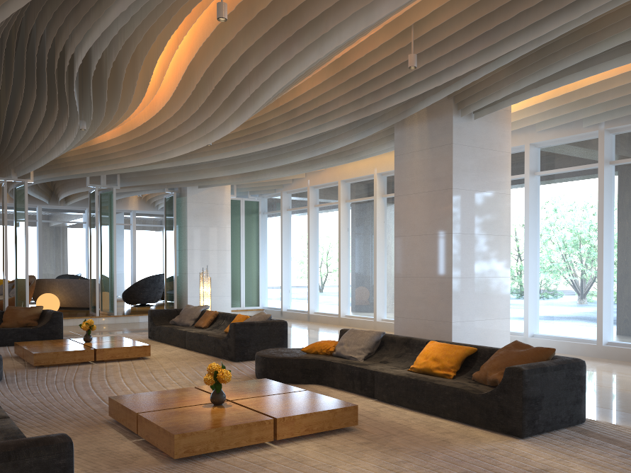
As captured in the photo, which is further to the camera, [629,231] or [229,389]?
[629,231]

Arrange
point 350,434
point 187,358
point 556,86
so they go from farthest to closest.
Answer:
point 187,358
point 556,86
point 350,434

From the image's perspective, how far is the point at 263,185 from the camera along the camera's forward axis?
1765 cm

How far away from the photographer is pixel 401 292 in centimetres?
958

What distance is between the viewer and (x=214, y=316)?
11220mm

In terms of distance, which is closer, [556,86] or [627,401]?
[627,401]

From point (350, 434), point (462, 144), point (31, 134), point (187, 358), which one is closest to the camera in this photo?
point (350, 434)

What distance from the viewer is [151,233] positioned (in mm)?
24093

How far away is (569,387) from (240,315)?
624 centimetres

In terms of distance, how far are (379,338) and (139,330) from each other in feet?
27.3

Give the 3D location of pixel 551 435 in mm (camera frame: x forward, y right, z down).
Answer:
(4932, 1920, 1621)

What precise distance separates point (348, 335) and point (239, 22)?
370 centimetres

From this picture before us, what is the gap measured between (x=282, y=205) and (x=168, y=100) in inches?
284

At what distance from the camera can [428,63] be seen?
7329 mm

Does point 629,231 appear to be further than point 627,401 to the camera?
Yes

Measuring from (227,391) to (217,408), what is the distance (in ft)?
2.26

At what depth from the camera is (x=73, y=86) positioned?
10.7m

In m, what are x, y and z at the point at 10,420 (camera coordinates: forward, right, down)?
(4.37, -2.11, 1.28)

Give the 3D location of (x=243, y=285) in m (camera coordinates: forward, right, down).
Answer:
(18.08, -2.05, 1.42)

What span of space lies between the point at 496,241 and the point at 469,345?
3.28 metres

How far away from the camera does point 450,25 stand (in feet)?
21.3

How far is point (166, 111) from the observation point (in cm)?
1067

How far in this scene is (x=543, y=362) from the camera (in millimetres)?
5113
